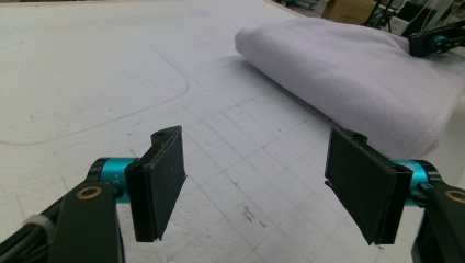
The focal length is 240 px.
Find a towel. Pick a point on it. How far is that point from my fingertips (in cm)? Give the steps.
Where the fingertips would meet: at (253, 147), depth ≈ 11.4 cm
Towel: at (355, 71), depth ≈ 21.2 cm
Ahead = object depth − fingertip depth = 21.2 − 11.4 = 9.8 cm
Right of the fingertips ≈ 10.1 cm
Down from the fingertips ≈ -6.1 cm
Total distance = √(ahead² + right² + down²) = √(9.8² + 10.1² + (-6.1)²) = 15.3 cm
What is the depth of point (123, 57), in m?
0.23
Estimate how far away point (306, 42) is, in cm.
24.4
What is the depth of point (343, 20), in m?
2.49
